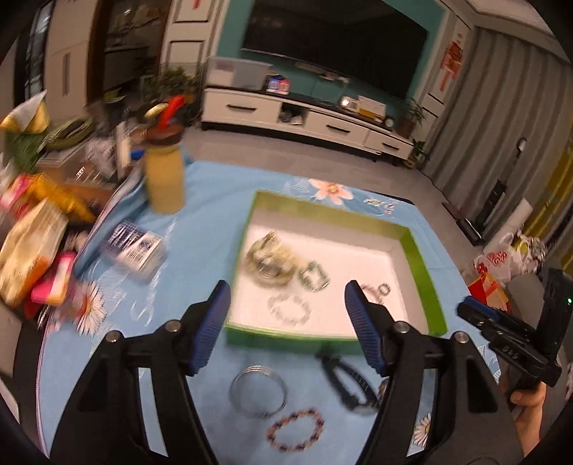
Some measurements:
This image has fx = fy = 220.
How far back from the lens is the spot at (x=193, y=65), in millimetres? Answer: About 1386 millimetres.
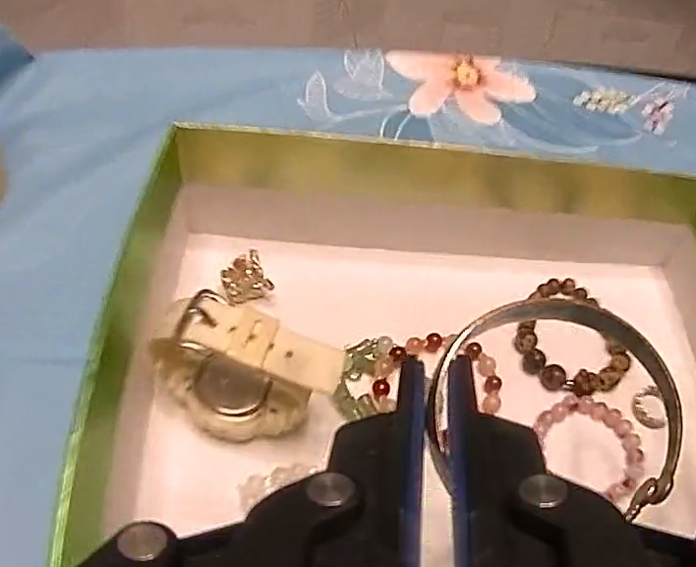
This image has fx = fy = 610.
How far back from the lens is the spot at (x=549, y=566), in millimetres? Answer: About 69 millimetres.
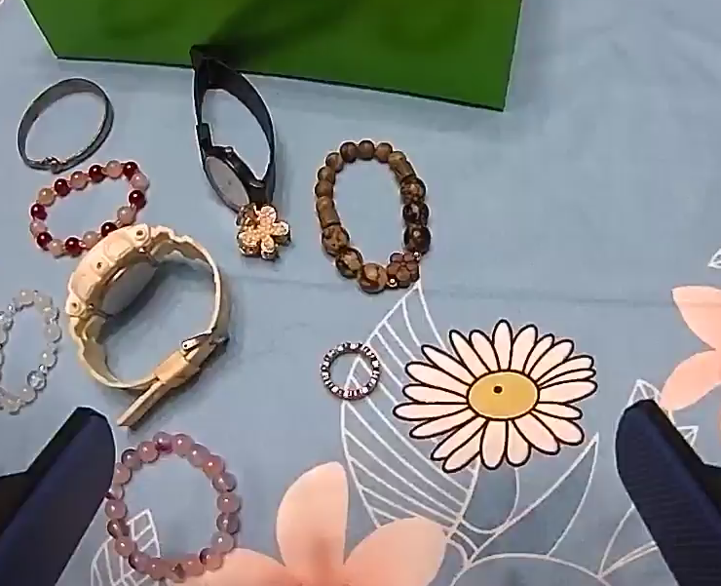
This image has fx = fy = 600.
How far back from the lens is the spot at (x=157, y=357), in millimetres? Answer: About 239 millimetres.
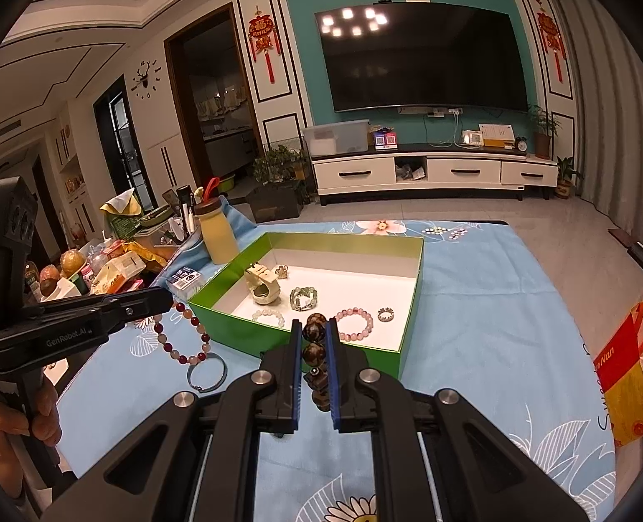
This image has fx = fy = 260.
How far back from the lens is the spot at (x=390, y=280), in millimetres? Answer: About 394 millimetres.
